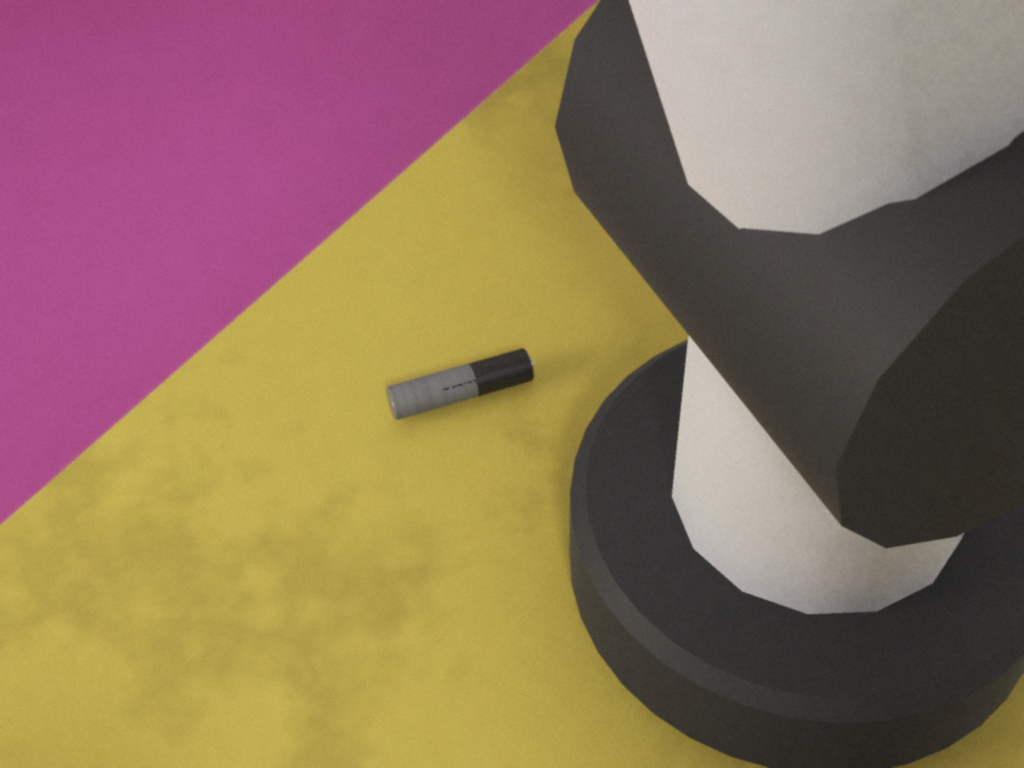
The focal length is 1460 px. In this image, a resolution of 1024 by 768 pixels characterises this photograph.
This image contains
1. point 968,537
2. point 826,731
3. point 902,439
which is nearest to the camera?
point 902,439

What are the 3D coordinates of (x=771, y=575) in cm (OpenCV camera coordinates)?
(6.2, 4.5, 34.6)

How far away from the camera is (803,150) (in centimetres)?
23.3

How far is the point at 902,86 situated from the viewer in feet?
0.714

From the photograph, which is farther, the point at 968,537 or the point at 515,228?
the point at 515,228

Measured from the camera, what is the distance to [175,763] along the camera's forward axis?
0.367m

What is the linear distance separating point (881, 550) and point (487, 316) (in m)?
0.173

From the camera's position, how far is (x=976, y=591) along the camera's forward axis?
354 millimetres

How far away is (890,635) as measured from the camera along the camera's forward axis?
0.347 meters

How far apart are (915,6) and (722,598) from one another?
18.2 centimetres

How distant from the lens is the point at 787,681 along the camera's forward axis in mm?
339

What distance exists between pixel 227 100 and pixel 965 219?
1.605 meters

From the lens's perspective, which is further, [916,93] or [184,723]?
[184,723]

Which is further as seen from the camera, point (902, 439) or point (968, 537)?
point (968, 537)

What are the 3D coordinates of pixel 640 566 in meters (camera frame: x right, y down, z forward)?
(0.032, 0.045, 0.361)

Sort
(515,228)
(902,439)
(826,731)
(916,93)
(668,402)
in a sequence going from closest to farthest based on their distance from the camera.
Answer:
(916,93) → (902,439) → (826,731) → (668,402) → (515,228)

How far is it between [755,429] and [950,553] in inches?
3.12

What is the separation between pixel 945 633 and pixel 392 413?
0.173 m

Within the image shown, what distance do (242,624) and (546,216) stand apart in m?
0.179

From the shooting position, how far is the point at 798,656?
0.343m

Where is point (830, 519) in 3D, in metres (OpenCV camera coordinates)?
(0.070, 0.030, 0.321)

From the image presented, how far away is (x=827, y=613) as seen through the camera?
0.351 metres

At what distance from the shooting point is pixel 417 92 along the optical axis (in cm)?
175.4
